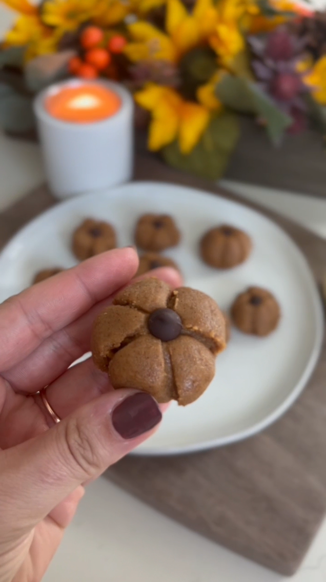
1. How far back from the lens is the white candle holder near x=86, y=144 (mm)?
620
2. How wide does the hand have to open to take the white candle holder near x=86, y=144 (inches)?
3.4
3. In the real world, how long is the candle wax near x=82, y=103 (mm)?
63
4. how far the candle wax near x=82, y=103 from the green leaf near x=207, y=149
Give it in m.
0.112
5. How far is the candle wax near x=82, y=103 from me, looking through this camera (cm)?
63.4
